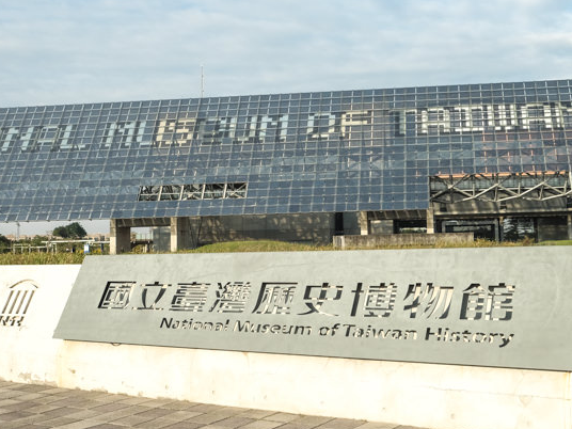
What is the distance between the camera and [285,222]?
4606 cm

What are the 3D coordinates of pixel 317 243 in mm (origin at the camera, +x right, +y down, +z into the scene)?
(2061, 1883, 44365)

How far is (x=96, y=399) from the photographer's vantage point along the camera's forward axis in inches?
362

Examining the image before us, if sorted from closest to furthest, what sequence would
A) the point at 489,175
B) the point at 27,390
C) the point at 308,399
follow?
the point at 308,399
the point at 27,390
the point at 489,175

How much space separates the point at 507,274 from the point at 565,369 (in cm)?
122

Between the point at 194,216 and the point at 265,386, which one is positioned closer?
the point at 265,386

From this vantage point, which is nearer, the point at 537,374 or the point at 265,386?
the point at 537,374

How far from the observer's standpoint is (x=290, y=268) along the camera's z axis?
8669mm

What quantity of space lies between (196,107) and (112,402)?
131 ft

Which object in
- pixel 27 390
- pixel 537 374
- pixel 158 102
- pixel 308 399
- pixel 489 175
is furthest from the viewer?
pixel 158 102

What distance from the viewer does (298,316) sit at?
8.18 m

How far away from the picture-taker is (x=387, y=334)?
24.4 feet

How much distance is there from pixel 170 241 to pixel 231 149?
7.64m

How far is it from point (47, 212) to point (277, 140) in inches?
572

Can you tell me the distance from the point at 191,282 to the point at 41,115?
44.2 metres

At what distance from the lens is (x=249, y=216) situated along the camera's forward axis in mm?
46374

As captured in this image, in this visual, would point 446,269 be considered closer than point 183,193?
Yes

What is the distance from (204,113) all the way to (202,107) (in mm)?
699

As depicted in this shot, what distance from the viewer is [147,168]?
44323mm

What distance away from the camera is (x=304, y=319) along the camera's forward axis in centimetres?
812

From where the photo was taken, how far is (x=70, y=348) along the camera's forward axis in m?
9.98

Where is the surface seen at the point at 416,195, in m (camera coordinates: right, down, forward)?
(7.51, -1.07, 38.90)

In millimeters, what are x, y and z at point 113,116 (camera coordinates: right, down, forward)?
(-11735, -6735, 48547)
